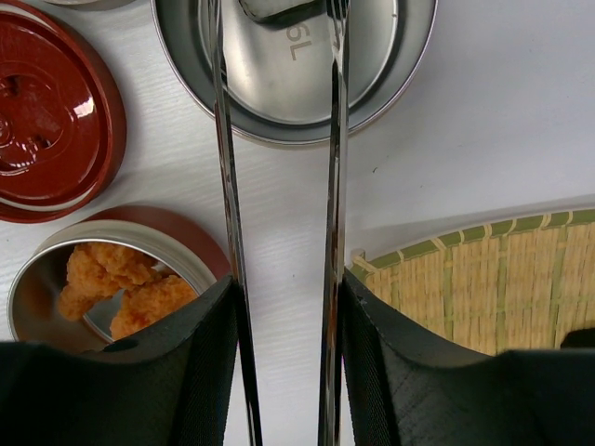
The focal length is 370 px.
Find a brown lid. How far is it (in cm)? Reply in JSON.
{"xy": [62, 137], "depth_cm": 20.1}
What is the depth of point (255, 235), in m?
0.227
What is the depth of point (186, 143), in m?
0.208
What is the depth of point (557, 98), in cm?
19.5
